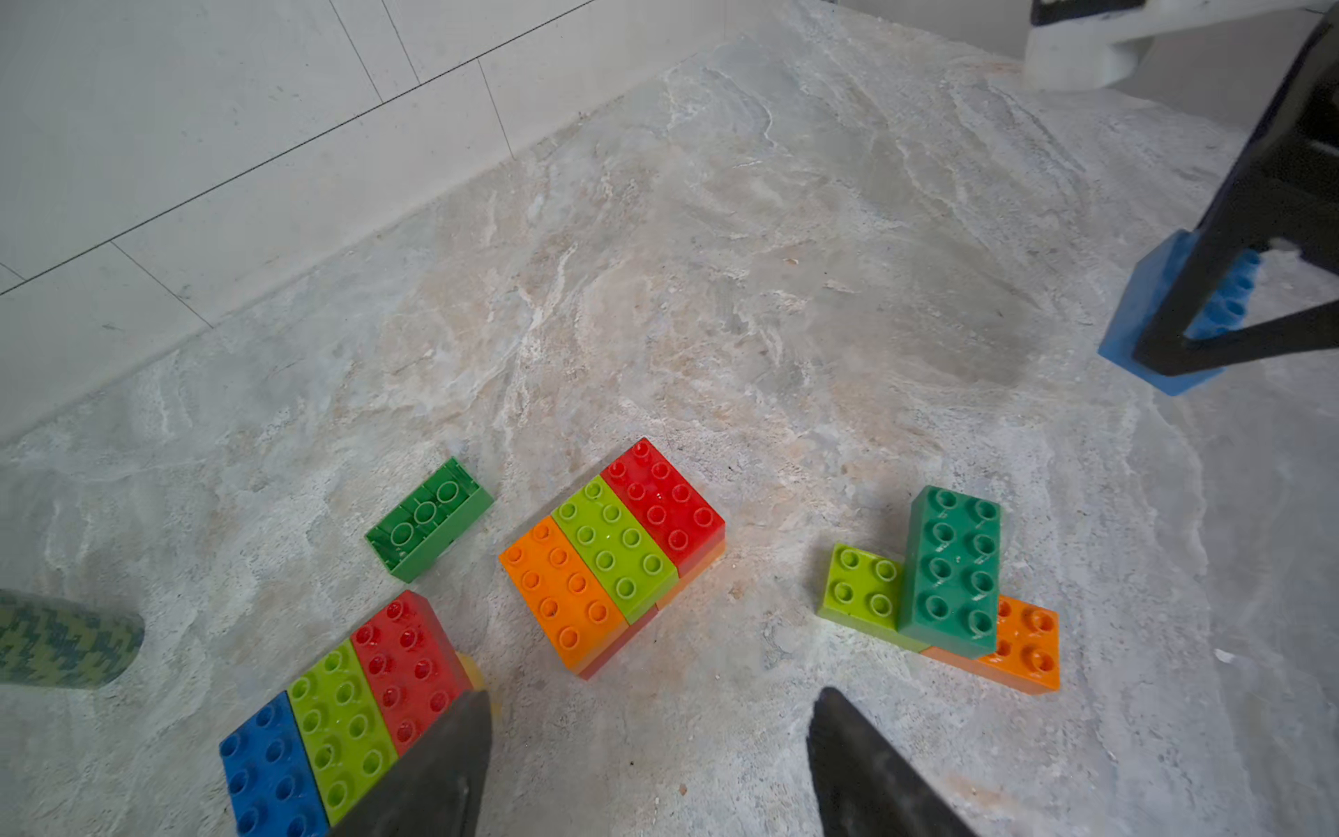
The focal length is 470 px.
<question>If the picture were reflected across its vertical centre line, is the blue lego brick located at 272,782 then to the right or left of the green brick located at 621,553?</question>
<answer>right</answer>
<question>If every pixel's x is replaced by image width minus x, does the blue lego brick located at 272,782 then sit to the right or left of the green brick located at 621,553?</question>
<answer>right</answer>
